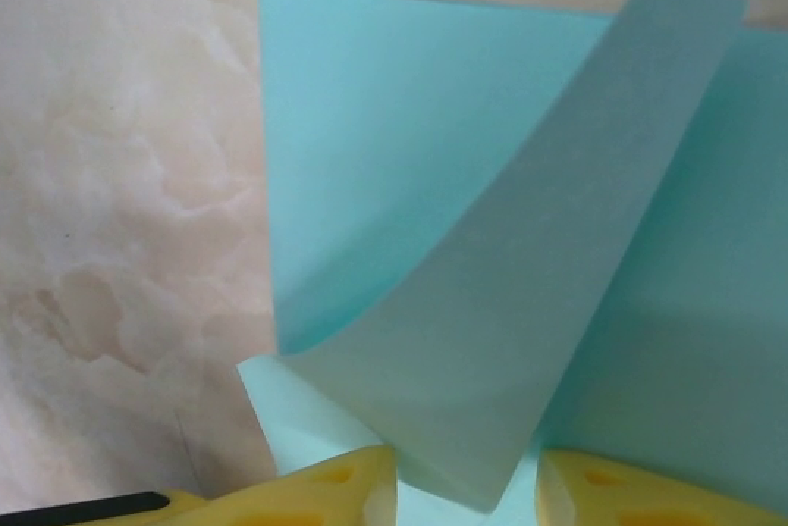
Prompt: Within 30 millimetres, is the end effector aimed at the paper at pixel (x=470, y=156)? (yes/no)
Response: no

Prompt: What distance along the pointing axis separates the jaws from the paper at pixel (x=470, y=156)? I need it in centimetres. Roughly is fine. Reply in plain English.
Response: In the gripper's forward direction, the gap from the tips to the paper at pixel (x=470, y=156) measures 1 centimetre.

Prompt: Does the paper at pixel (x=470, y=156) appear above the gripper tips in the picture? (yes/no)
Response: Yes.

